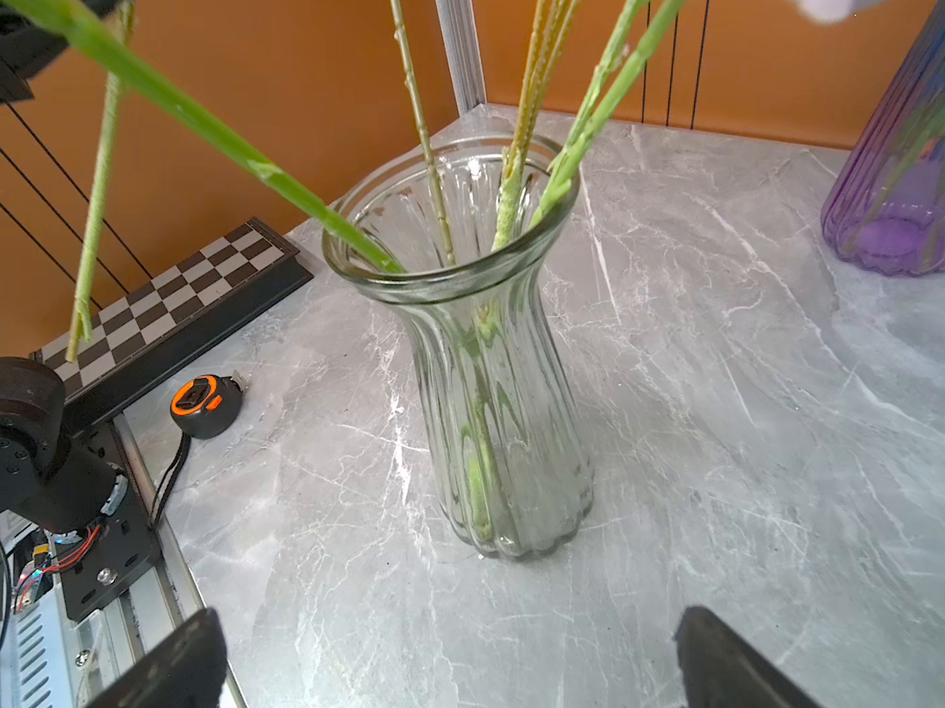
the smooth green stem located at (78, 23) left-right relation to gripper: Left.
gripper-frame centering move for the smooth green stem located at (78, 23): 57 mm to the left / 100 mm up.
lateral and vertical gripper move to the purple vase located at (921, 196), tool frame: 345 mm to the right / 42 mm up.
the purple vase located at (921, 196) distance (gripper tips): 448 mm.
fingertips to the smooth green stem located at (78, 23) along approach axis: 26 mm.
